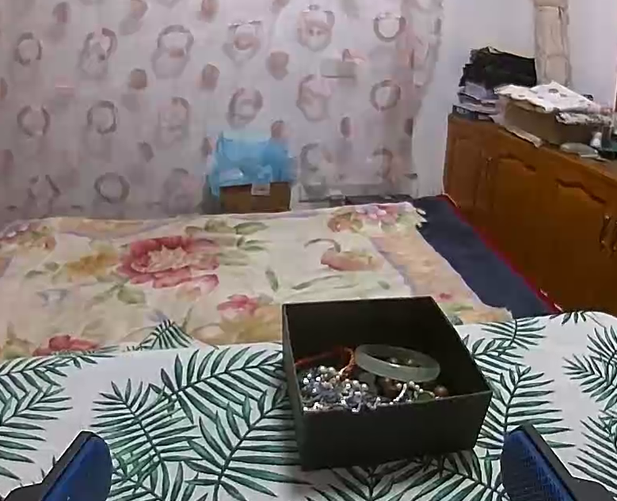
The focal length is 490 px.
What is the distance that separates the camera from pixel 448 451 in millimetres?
312

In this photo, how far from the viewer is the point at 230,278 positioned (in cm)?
115.8

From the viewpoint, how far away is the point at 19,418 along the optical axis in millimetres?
325

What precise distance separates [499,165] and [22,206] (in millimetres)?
2146

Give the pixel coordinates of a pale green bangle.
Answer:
[398,361]

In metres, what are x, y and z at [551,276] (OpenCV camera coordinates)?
(0.926, 0.084, 1.698)

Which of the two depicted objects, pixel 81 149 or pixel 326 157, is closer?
pixel 81 149

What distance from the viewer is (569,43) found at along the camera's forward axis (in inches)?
75.67

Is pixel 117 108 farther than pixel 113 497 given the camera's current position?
Yes

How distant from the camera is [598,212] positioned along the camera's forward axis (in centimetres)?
143.8

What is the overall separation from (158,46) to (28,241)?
108.6cm

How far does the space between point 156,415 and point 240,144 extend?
75.09 inches

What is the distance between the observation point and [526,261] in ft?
6.057

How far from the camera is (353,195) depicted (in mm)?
2336

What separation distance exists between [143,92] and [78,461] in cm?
211.3

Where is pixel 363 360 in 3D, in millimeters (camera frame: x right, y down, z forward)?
(43, 84, 366)

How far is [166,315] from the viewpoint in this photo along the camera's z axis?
98.5 centimetres

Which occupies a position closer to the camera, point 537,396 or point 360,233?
point 537,396
